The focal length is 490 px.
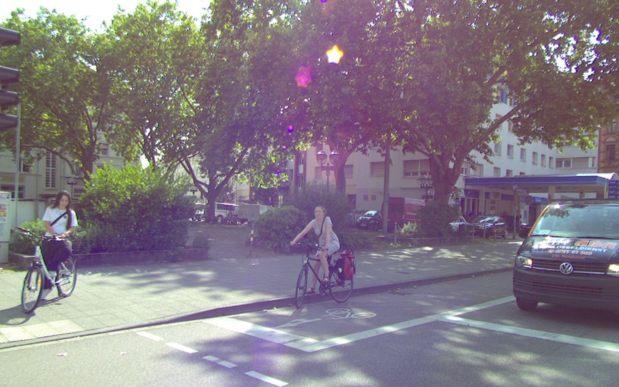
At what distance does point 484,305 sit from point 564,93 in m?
21.9

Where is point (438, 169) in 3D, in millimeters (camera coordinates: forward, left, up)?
(30170, -7661, 1362)

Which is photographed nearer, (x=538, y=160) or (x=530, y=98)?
(x=530, y=98)

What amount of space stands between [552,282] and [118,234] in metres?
9.03

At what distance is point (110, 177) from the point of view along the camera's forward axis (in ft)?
39.2

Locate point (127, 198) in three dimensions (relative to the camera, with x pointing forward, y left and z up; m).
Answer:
(11.63, 4.49, -0.12)

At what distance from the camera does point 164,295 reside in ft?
26.0

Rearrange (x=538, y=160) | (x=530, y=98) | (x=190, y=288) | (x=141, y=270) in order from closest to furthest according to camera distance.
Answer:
(x=190, y=288), (x=141, y=270), (x=530, y=98), (x=538, y=160)

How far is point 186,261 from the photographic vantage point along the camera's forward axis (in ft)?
40.8

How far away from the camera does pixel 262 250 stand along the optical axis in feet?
52.4

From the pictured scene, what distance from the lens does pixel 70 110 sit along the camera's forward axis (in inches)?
1417

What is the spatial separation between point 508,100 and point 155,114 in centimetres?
3950

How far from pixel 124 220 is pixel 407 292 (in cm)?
686

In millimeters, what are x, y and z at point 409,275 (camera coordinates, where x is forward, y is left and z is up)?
(12078, -2421, -1939)

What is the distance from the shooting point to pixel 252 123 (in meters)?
36.0

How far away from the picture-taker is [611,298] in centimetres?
759

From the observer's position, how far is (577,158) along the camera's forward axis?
69.3m

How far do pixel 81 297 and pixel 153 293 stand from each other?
45.9 inches

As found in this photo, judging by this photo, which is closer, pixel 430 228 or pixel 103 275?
pixel 103 275

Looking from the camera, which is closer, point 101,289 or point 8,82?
point 8,82

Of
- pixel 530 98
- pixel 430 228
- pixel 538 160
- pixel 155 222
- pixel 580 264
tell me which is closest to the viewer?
pixel 580 264

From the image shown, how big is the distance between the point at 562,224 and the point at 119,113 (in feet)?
177

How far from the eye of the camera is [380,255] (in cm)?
1654
